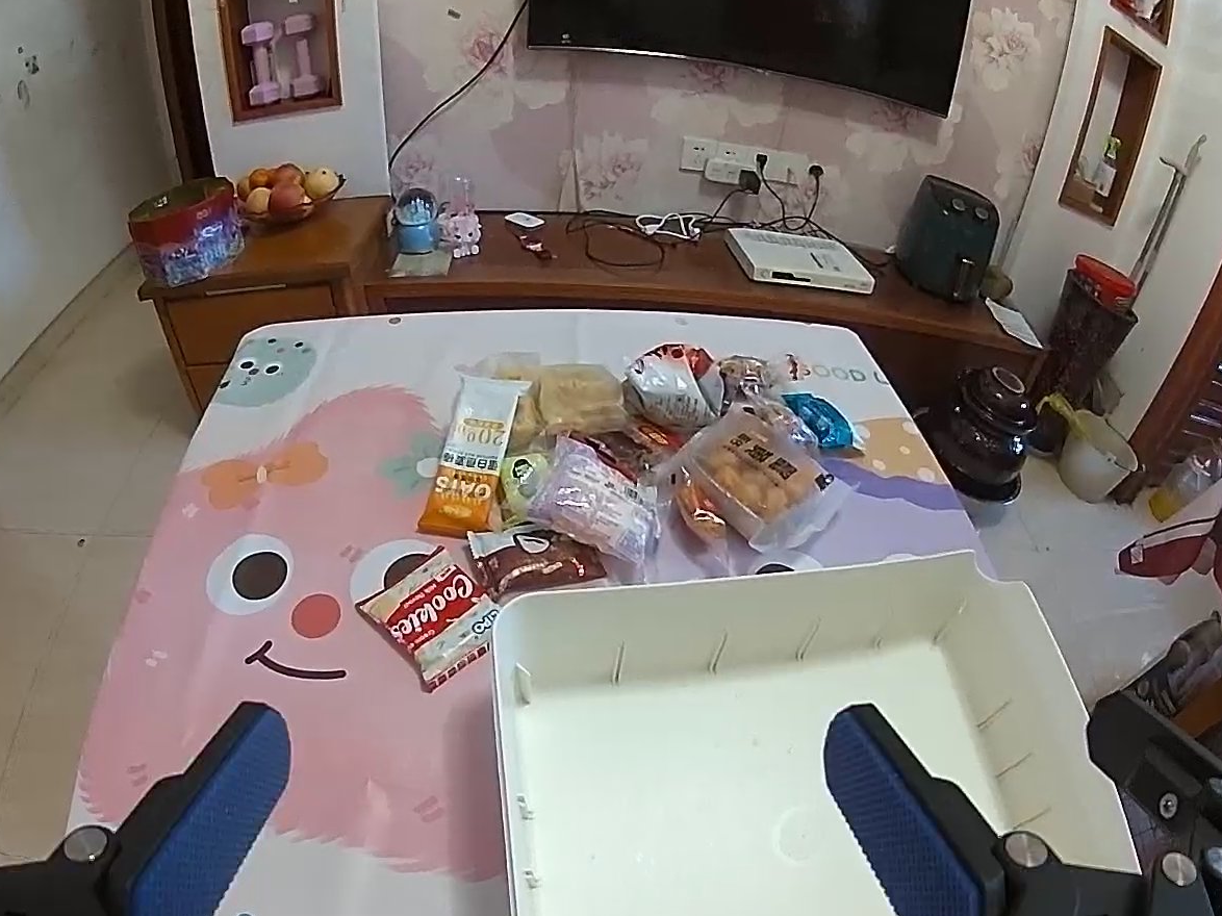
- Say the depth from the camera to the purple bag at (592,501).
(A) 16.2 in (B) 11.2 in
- A
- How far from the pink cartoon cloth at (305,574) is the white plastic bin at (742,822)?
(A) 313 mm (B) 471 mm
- A
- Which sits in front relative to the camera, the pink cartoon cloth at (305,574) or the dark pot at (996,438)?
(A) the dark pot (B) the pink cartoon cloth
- B
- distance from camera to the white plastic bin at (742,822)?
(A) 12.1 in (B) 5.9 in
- A
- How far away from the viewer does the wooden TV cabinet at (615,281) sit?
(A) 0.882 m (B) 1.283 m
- B
